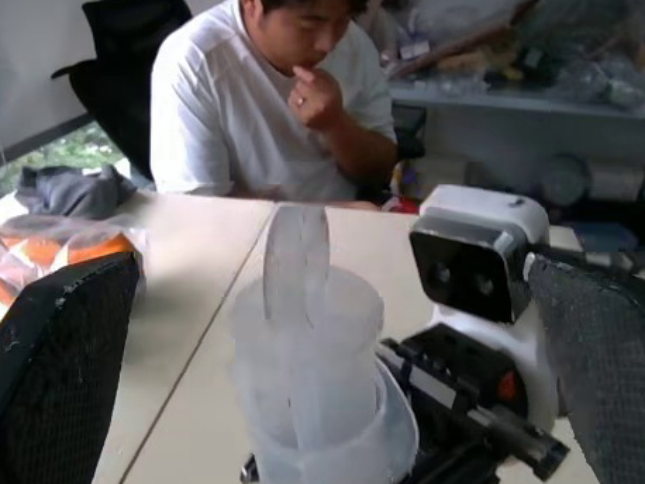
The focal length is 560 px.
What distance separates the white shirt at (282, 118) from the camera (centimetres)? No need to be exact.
~98 centimetres.
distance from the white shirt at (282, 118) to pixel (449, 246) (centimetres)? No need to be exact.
~80 centimetres.
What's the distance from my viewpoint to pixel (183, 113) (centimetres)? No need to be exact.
~93 centimetres.
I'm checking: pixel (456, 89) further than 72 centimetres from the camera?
Yes.
